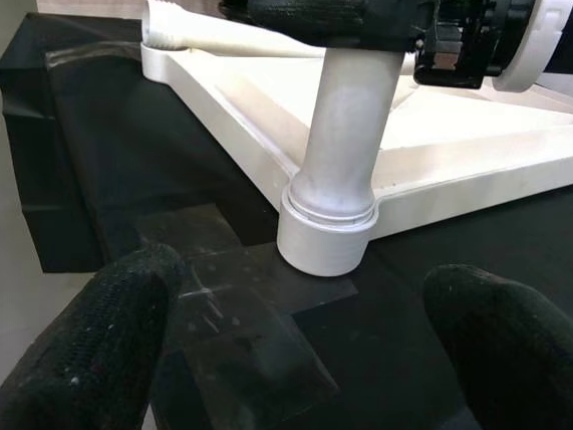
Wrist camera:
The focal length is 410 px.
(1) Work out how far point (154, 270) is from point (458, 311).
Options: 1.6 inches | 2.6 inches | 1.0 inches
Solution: 2.6 inches
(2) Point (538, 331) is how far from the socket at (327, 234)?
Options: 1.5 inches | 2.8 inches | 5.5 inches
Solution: 5.5 inches
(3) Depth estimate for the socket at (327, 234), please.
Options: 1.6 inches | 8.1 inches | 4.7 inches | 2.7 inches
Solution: 8.1 inches
